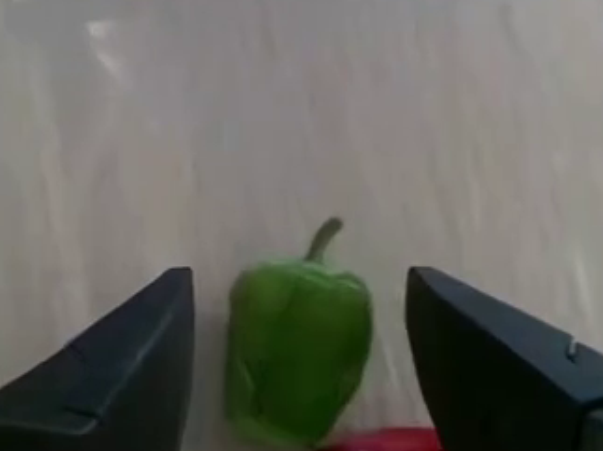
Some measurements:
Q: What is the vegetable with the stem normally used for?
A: It is normally used as food, either cooked in dishes or eaten raw.
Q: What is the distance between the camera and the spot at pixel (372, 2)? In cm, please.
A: From the viewpoint of this photo, the spot at pixel (372, 2) is 15.2 centimeters away.
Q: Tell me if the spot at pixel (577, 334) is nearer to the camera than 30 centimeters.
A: Yes
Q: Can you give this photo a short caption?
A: Green pepper between open gripper jaws
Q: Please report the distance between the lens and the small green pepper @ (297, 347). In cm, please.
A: From the viewpoint of this photo, the small green pepper @ (297, 347) is 10.9 centimeters away.
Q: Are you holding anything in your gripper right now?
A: No, my gripper is open and doesn't appear to be holding anything.
